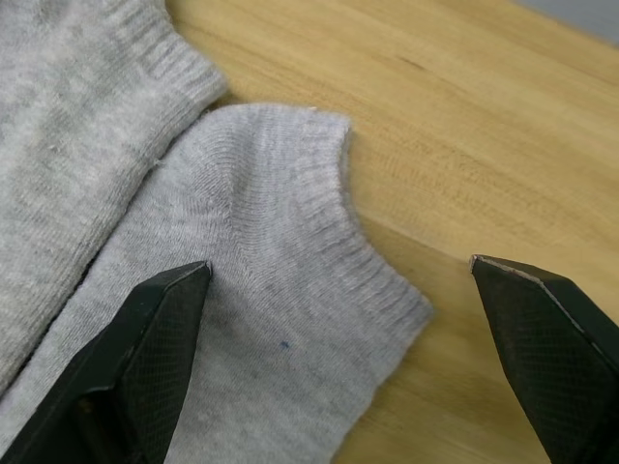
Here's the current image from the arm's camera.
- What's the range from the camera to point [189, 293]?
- approximately 8.4 cm
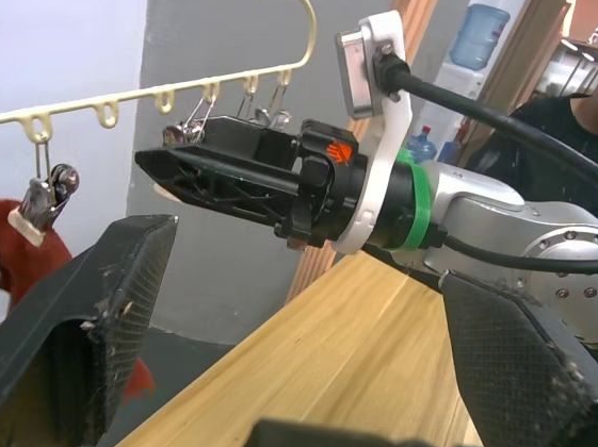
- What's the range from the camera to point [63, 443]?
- approximately 6.2 cm
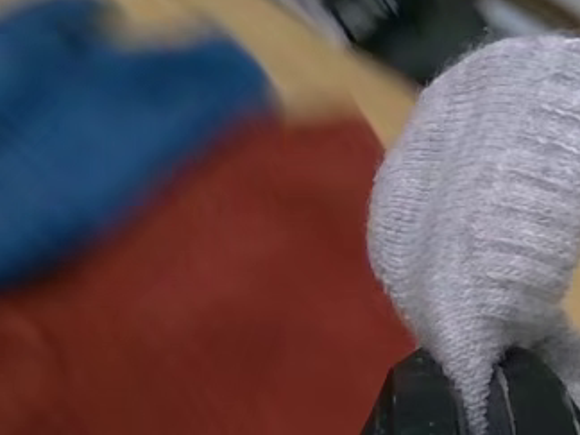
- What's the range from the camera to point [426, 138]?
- approximately 9.9 cm
